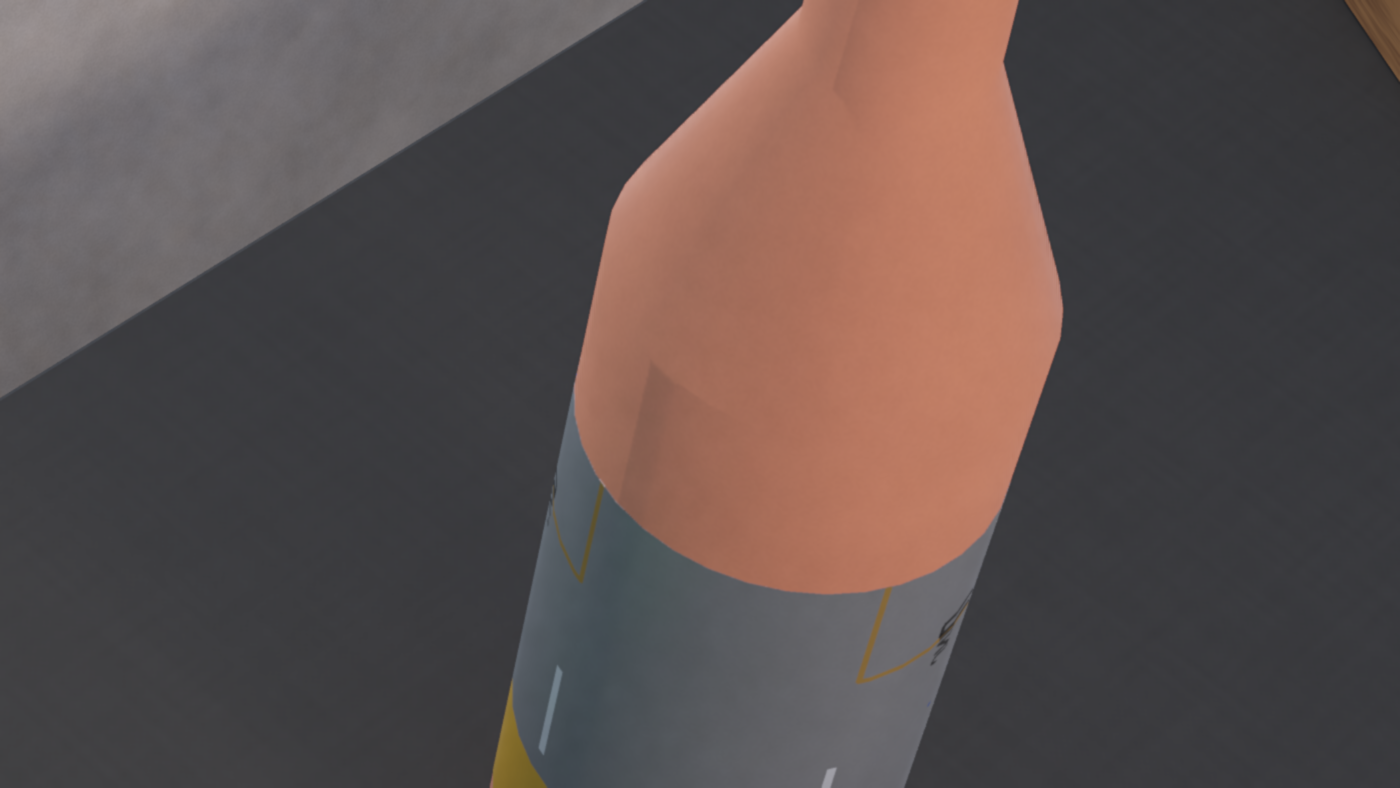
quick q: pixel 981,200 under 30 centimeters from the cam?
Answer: no
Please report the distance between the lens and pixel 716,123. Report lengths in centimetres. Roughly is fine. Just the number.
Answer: 58
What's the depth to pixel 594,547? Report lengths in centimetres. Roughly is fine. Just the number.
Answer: 63
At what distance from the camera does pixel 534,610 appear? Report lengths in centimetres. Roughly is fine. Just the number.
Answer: 67
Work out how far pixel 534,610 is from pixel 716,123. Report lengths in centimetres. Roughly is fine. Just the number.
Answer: 12
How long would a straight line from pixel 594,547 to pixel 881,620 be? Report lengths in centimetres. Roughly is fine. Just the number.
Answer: 5
